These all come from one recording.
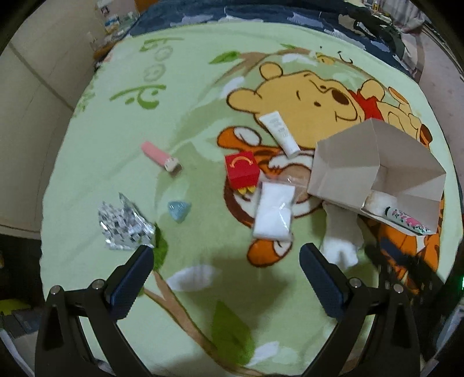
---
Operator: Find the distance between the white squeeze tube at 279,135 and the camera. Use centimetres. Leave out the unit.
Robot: 31.3
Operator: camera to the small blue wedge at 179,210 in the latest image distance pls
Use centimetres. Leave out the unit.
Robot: 29.6
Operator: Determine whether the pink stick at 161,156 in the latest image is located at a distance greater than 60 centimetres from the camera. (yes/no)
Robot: No
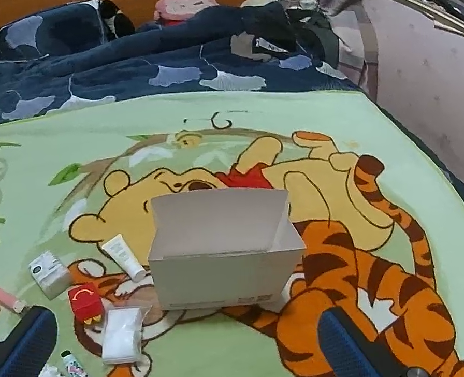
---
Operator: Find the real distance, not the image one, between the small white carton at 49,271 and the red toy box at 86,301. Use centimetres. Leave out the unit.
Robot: 10.2
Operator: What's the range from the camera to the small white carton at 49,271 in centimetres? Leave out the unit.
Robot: 48.4
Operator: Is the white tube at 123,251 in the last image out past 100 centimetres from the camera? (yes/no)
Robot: No
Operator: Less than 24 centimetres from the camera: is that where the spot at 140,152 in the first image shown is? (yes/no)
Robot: No
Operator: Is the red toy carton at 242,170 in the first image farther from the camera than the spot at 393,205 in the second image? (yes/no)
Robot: No
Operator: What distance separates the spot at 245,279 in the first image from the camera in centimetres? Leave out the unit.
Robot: 27.6
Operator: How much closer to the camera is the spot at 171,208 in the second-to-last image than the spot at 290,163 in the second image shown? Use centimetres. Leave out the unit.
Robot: 51.1
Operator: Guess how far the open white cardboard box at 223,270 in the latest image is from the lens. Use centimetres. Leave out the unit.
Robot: 40.5
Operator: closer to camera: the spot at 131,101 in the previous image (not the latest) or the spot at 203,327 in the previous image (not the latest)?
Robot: spot at 203,327 in the previous image (not the latest)
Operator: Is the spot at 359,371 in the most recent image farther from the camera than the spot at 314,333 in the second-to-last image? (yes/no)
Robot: No
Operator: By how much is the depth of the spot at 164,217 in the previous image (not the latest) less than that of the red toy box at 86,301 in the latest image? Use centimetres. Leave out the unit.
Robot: 13.5
